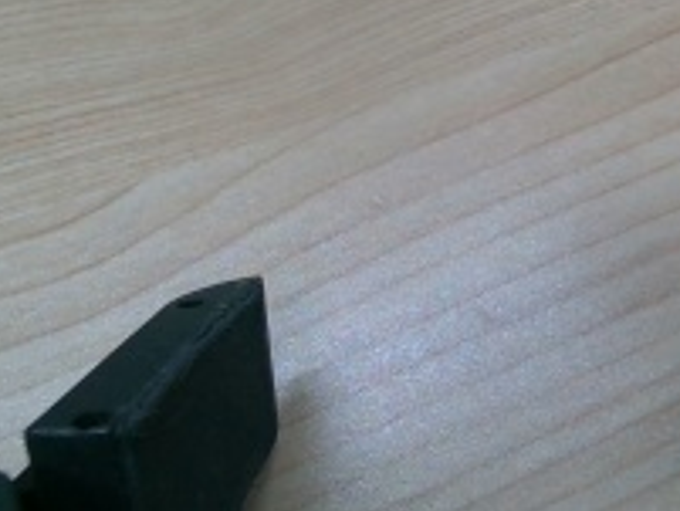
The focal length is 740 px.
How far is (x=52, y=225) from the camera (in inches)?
5.12

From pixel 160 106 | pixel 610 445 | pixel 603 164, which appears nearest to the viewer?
pixel 610 445

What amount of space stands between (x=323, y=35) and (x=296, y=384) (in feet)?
0.230

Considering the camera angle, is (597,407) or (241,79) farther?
(241,79)

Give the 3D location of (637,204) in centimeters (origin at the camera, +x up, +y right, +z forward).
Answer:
(0.8, 4.9, 11.4)

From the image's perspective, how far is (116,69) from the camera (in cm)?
14.7

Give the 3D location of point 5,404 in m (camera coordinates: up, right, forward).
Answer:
(-0.021, -0.047, 0.115)

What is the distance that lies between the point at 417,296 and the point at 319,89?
0.046m

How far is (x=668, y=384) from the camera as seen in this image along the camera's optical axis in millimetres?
98

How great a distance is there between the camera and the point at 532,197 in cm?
11.8

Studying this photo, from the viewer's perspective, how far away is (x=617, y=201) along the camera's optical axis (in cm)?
11.5

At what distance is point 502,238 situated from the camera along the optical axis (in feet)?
0.377

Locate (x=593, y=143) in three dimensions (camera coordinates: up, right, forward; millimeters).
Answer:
(19, 44, 121)

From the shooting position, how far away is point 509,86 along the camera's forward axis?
131mm

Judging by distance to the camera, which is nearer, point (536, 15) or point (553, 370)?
point (553, 370)

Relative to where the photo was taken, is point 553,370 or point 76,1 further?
point 76,1

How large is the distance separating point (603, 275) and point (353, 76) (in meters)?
0.060

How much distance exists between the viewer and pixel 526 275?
0.111 metres

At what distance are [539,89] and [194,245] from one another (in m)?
0.065

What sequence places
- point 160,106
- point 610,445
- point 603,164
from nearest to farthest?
1. point 610,445
2. point 603,164
3. point 160,106

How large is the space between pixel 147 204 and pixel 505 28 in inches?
2.85

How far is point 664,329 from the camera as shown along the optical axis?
0.102 meters

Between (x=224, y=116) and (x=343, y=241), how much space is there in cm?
3.5
